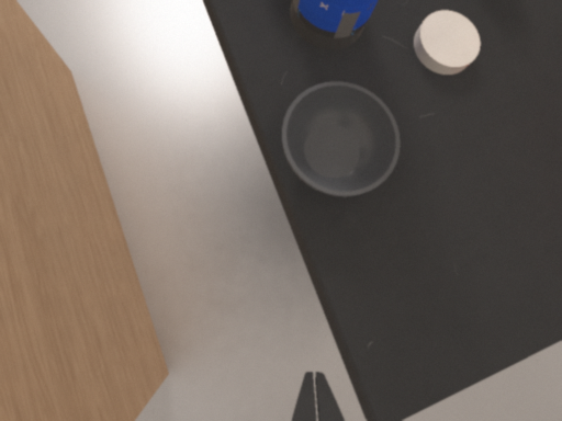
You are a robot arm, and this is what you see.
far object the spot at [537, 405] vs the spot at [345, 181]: The spot at [537, 405].
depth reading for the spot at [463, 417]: 0.907 m.
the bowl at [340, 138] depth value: 0.280 m.
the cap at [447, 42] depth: 0.299 m.
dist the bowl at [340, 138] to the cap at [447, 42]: 0.122 m.
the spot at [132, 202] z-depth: 0.910 m.
